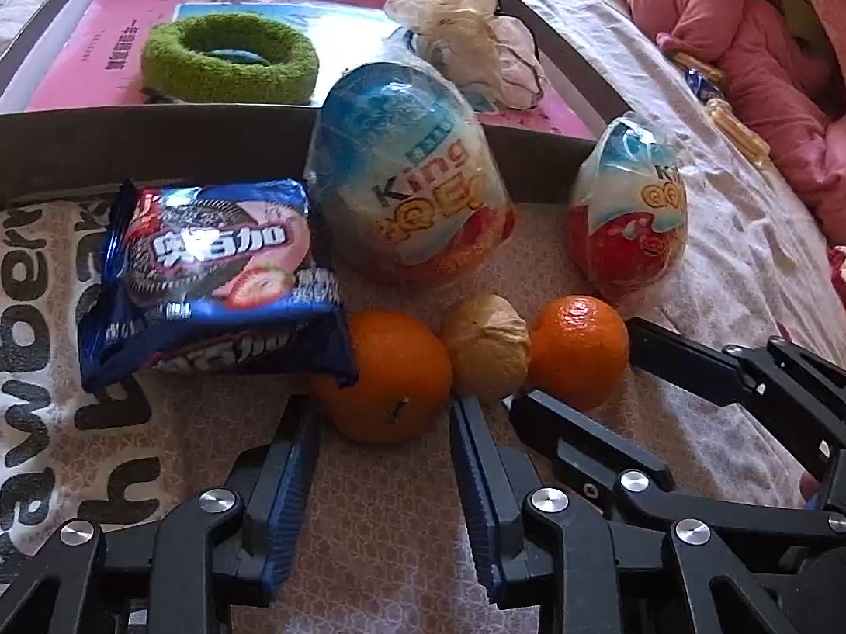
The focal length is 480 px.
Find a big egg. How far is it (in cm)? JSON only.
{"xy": [411, 176], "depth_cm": 11.5}
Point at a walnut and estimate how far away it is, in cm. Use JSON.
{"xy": [487, 348], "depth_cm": 13.0}
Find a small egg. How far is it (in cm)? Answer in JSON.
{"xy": [630, 212], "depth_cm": 15.3}
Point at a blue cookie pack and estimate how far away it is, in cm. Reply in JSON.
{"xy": [209, 272], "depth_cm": 10.3}
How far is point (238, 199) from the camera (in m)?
0.124
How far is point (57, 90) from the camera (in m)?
0.160
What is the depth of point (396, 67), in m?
0.118
